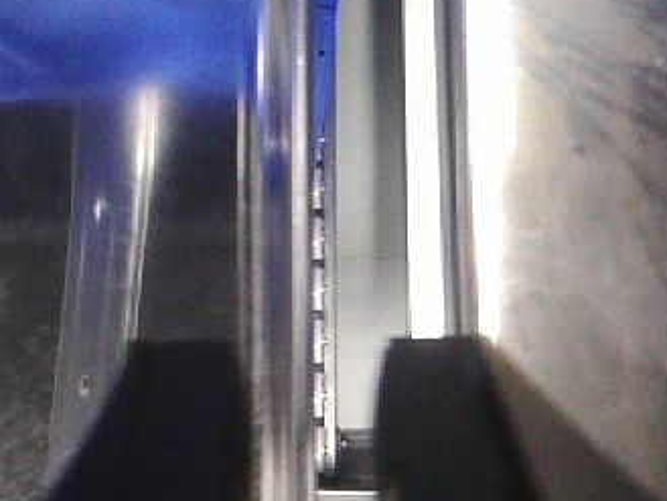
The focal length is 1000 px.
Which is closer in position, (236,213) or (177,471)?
(177,471)

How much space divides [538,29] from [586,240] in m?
0.037

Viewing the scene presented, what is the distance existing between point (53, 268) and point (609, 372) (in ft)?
0.391

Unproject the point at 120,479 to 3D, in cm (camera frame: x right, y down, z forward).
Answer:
(-1.8, 1.9, 8.9)

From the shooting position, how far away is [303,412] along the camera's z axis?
0.143 m

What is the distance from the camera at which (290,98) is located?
15.9 cm

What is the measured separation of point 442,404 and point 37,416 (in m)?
0.143

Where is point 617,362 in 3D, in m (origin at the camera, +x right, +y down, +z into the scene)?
(0.045, 0.017, 0.165)

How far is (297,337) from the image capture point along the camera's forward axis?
15.1 centimetres

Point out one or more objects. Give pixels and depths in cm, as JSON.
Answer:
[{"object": "scratched steel strip", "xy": [597, 86], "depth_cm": 16.9}]

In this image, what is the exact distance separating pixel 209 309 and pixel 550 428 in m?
0.124

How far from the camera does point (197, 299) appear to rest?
0.694ft

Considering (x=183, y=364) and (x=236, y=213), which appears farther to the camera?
(x=236, y=213)

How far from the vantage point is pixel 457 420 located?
0.098 m

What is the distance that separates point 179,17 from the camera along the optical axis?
192 mm

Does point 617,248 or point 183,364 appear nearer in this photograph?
point 183,364

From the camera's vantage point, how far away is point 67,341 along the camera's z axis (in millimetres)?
220

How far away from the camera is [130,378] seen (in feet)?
0.343
